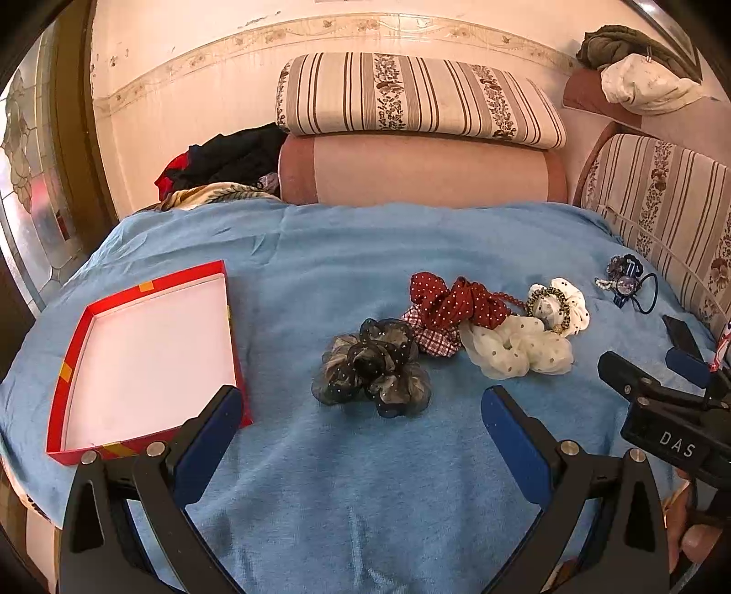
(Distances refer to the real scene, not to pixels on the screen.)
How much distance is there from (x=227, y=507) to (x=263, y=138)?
33.09 inches

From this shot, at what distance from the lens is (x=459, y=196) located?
62.8 cm

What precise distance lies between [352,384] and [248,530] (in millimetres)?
141

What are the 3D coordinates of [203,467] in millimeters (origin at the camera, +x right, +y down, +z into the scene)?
(-50, 50, 66)

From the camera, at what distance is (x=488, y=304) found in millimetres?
253

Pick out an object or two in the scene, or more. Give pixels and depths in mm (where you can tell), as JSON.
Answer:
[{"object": "brooch", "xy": [626, 283]}, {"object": "leopard band", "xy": [563, 303]}, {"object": "red dotted scrunchie", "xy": [457, 299], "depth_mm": 251}, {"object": "cream scrunchie", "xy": [516, 350], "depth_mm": 216}, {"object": "dark sheer scrunchie", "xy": [373, 368], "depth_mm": 208}]

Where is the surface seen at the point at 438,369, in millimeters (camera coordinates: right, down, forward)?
(72, 61, 260)

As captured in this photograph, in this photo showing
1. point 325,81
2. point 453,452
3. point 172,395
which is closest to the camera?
point 453,452

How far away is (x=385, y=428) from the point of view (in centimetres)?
21.3

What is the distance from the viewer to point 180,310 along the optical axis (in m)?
0.32

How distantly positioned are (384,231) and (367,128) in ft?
0.96

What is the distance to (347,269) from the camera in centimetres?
38.6

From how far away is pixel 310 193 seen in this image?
0.63 m

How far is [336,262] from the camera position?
40.1cm

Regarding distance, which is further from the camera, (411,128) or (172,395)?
(411,128)

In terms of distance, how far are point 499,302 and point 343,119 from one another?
51.6 cm

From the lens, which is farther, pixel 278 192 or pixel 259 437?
pixel 278 192

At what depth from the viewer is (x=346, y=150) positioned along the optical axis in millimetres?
586
